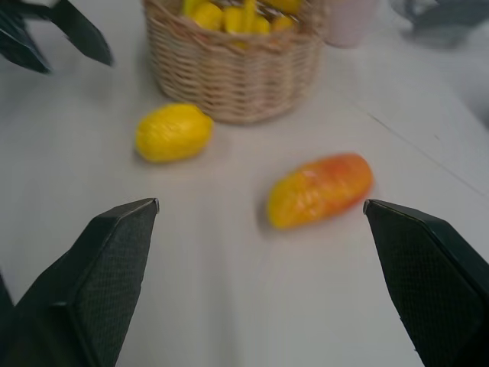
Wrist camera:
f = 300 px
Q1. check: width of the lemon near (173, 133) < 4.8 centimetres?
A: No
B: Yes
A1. A: No

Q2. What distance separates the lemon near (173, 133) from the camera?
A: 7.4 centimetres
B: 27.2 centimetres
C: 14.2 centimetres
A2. B: 27.2 centimetres

